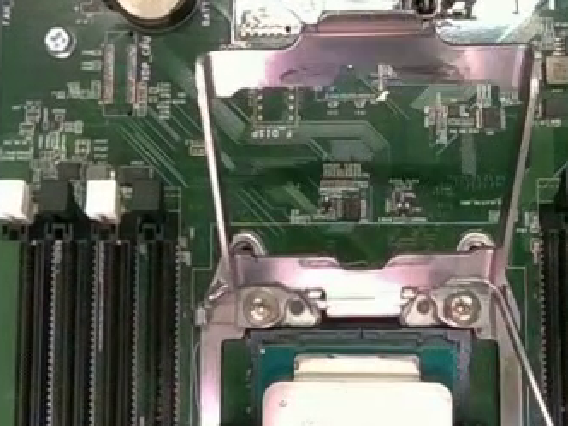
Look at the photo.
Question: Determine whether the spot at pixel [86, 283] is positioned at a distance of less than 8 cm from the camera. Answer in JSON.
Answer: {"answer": false}

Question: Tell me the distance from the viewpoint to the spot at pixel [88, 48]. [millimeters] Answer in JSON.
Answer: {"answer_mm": 169}

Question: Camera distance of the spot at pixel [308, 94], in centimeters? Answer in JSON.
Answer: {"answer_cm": 16.6}

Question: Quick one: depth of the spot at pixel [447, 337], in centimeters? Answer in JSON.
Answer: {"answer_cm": 15.9}

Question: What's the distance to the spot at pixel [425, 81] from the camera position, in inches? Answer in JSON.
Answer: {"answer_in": 6.4}

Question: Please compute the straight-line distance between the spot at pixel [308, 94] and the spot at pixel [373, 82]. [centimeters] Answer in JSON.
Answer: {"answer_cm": 1.6}

